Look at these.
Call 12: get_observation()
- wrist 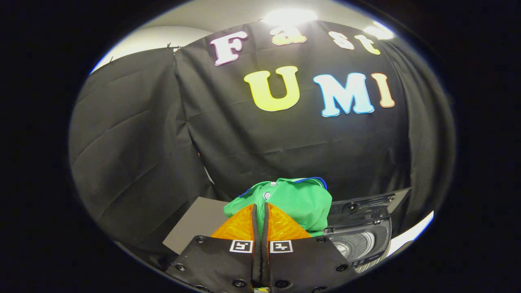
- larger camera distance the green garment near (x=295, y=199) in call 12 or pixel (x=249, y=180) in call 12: Pixel (x=249, y=180) in call 12
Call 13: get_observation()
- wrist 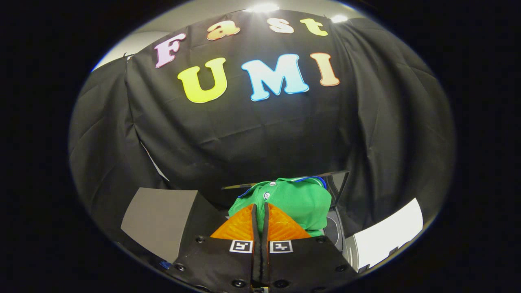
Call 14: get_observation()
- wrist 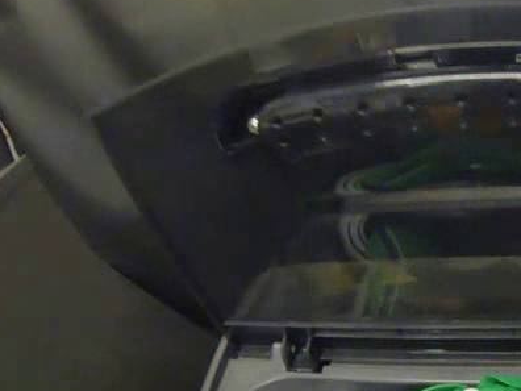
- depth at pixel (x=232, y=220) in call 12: 10 centimeters
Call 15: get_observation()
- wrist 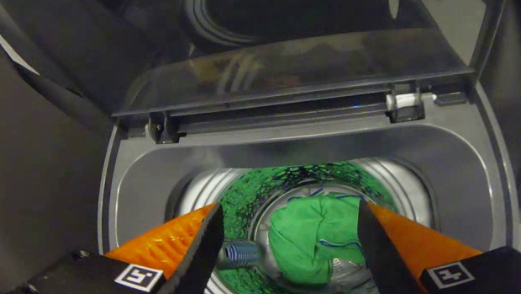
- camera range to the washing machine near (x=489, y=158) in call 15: 16 centimeters
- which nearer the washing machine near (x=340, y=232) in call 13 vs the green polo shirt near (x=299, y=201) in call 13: The green polo shirt
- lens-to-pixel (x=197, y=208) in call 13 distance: 32 centimeters
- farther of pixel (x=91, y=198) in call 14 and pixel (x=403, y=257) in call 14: Pixel (x=91, y=198) in call 14
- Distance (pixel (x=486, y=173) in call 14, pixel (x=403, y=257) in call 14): 8 centimeters
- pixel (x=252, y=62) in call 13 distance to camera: 63 centimeters
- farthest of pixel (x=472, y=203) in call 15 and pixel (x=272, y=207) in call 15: Pixel (x=272, y=207) in call 15
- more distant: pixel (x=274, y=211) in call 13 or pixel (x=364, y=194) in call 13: Pixel (x=364, y=194) in call 13
